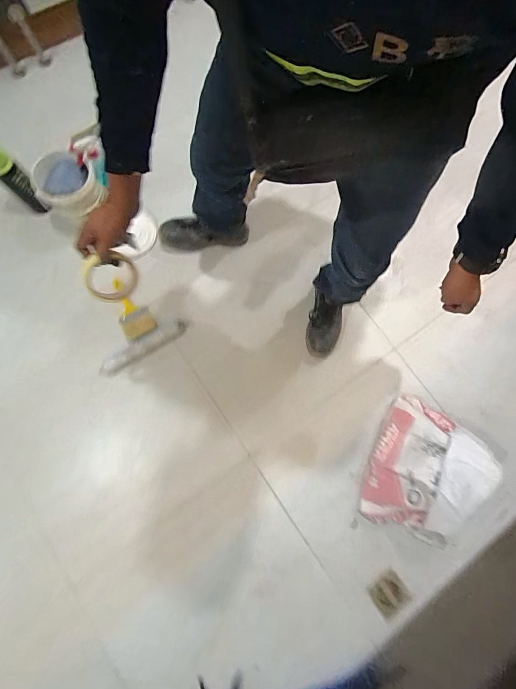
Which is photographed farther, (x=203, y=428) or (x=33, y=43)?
(x=33, y=43)

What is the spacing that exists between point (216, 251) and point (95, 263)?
684 millimetres

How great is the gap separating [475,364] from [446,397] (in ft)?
0.529

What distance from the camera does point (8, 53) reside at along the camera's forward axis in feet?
4.329

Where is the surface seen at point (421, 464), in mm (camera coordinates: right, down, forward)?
(456, 333, 937)

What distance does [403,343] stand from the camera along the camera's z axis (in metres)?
1.184

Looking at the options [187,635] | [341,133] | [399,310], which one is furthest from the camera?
[399,310]

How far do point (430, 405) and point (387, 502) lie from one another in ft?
1.191

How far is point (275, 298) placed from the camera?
124.4cm

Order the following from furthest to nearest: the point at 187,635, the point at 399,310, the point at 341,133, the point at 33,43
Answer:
the point at 33,43 → the point at 399,310 → the point at 187,635 → the point at 341,133

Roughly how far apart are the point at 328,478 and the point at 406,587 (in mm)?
369

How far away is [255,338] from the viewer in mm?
1205

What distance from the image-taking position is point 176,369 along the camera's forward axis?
1.165 metres

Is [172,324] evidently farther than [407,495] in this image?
Yes

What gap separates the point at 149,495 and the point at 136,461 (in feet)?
0.368

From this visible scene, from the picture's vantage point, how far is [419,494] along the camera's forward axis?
98.0 cm

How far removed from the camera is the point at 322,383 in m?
1.135

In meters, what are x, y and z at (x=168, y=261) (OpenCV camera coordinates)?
(-0.319, -0.299, 1.235)

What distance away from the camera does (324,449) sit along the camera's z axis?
111.0 cm

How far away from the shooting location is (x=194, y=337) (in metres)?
1.182

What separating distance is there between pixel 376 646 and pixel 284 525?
40.7 cm

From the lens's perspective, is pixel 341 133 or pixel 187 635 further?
pixel 187 635

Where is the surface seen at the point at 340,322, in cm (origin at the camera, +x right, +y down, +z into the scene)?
(28.8, -7.8, 116.3)
